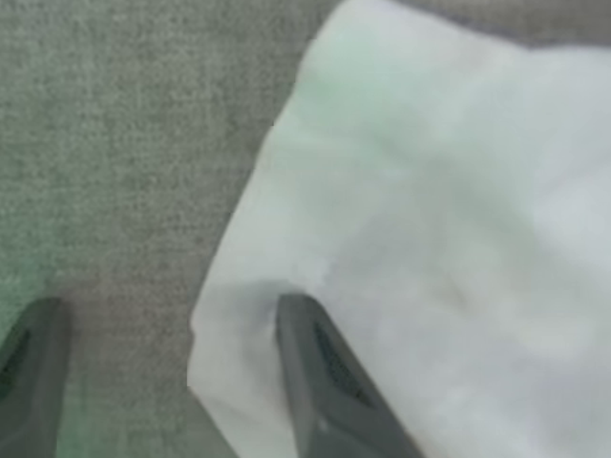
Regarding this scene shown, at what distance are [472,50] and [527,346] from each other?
0.04 meters

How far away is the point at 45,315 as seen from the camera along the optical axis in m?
0.09

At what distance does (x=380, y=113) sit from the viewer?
0.10 metres

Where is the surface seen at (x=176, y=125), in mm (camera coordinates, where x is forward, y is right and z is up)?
(95, -19, 15)

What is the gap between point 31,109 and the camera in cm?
9.0

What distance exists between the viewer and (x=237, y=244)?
99 mm

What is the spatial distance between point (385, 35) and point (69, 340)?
63 mm

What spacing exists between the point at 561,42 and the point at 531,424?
0.06m

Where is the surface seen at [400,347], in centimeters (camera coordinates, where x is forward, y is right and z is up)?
(10.3, 1.3, -1.7)

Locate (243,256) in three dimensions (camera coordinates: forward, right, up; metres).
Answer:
(0.099, -0.009, -0.004)

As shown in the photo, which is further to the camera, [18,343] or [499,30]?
[499,30]

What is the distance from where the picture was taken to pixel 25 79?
8.9 centimetres

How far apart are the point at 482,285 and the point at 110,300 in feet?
0.18

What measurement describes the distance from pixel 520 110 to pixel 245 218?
0.04 metres

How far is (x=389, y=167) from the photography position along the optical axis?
100 mm

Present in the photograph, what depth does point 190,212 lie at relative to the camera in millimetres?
97

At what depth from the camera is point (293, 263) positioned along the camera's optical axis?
10.0 centimetres

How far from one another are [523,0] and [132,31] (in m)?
0.06

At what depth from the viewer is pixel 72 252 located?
0.09 metres
